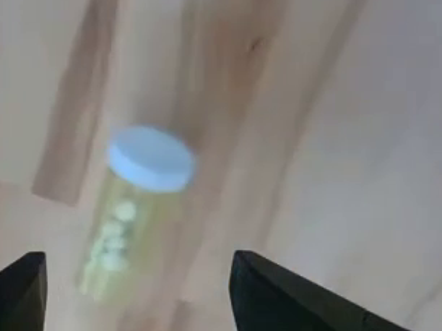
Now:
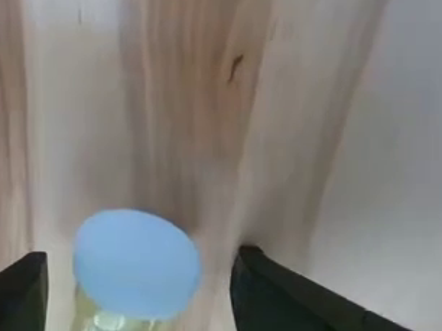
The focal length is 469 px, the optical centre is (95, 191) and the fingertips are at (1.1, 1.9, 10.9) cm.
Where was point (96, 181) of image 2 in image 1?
[147, 104]
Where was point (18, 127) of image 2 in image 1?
[100, 63]
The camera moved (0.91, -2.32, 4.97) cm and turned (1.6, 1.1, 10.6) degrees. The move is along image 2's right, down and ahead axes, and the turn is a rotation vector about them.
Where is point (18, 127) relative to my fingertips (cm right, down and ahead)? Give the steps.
Same point in image 1: (100, 63)
Lens distortion: small
Corrected for the turn = (100, 63) rotated by (-1.6, -1.1, -10.6) degrees = (69, 79)
Disparity in x = 69 - 18 = 51 px
Pixels from centre = 69 - 95 = -26 px
Depth = (focal length * move right - pixels from centre * move ahead) / disparity = (469 * 0.91 - (-26) * 4.97) / 51 = (426.79 - (-129.22)) / 51 = 556.01 / 51 = 10.9 cm
Right of the camera = (x - centre x) * depth / focal length = (18 - 95) * 10.9 / 469 = -1.8 cm
Down from the camera = (y - centre y) * depth / focal length = (127 - 191) * 10.9 / 469 = -1.5 cm
From the fingertips = (right, down, depth) - fingertips = (-1.8, -1.5, 10.9) - (1.1, 1.9, 10.9) = (-2.9, -3.4, 0.0) cm
Is that point where the fingertips would close? no
